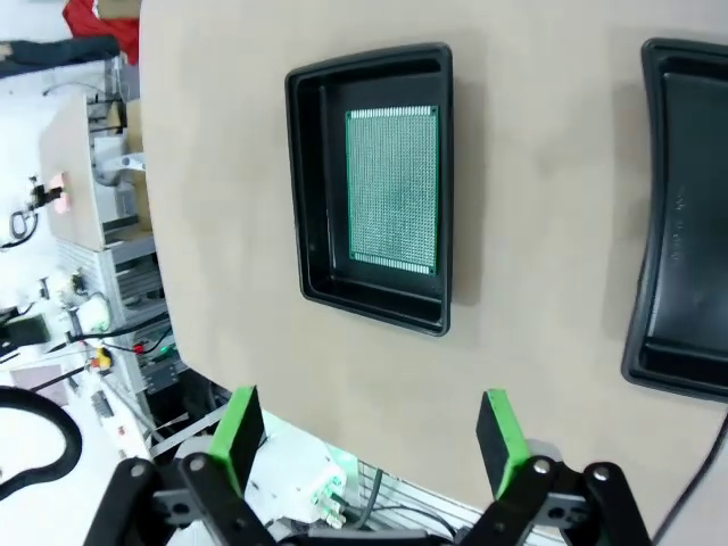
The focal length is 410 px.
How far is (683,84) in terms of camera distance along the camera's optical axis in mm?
157

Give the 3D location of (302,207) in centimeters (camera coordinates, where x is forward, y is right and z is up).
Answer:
(31.5, -5.2, 5.9)

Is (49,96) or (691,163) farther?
(49,96)

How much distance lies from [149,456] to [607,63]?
1.850 m

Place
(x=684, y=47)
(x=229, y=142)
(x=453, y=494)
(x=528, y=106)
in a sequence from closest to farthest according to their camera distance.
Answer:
(x=684, y=47) → (x=528, y=106) → (x=453, y=494) → (x=229, y=142)

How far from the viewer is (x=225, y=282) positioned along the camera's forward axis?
463 mm

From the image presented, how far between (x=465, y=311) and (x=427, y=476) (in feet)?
0.580

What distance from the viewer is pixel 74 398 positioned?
97.31 inches

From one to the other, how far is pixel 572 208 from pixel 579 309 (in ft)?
0.208

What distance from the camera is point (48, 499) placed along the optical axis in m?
2.210

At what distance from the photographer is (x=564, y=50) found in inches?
7.59

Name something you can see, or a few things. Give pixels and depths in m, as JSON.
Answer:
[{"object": "BCB", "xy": [393, 189], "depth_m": 0.290}, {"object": "bare tray", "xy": [683, 217], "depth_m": 0.180}]

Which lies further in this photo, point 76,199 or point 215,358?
point 76,199

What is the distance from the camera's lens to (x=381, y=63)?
0.235 meters

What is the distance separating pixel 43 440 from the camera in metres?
2.181

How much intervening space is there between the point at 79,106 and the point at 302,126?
134.4 centimetres

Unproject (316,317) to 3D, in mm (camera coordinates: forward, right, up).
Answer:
(379, -48, -33)

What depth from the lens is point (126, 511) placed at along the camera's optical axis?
2.79 inches
